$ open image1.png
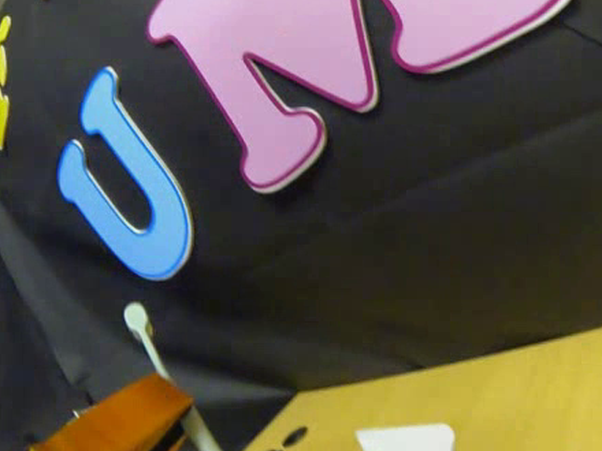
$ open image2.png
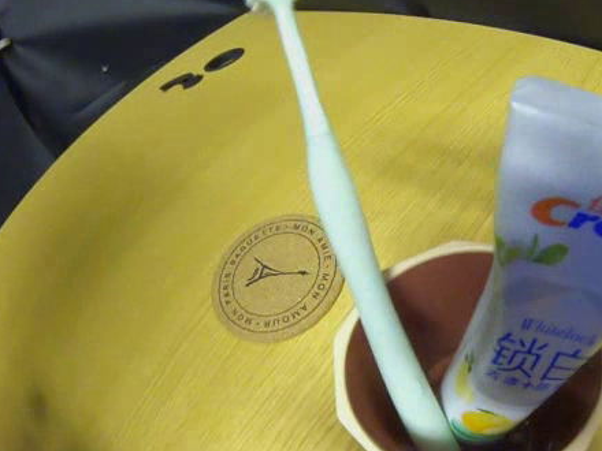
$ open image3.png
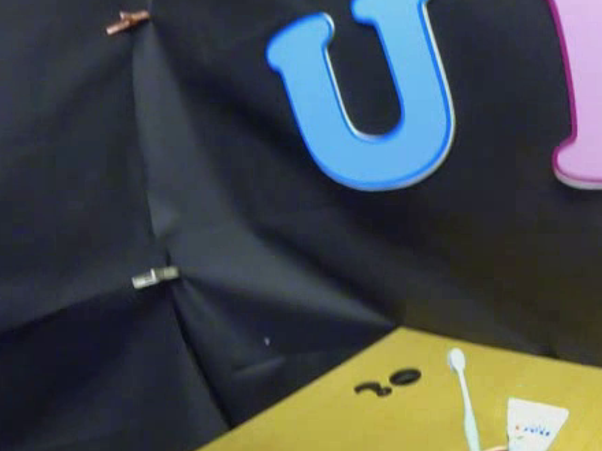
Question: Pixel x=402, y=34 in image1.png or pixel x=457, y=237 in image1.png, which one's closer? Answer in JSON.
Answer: {"estimate": "pixel x=402, y=34 in image1.png"}

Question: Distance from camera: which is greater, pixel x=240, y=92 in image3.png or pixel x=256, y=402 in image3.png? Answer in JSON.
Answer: {"estimate": "pixel x=256, y=402 in image3.png"}

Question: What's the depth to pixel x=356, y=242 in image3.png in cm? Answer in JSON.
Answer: {"estimate_cm": 72.7}

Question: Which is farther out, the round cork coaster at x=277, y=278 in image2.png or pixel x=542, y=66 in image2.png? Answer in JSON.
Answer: {"estimate": "pixel x=542, y=66 in image2.png"}

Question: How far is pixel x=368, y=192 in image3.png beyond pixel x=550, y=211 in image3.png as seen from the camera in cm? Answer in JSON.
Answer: {"estimate_cm": 20.2}

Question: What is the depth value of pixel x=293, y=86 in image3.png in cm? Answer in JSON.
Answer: {"estimate_cm": 65.7}

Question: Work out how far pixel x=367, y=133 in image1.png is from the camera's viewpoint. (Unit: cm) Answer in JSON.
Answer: {"estimate_cm": 38.1}

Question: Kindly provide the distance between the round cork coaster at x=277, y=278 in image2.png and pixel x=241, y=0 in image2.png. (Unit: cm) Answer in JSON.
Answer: {"estimate_cm": 53.1}

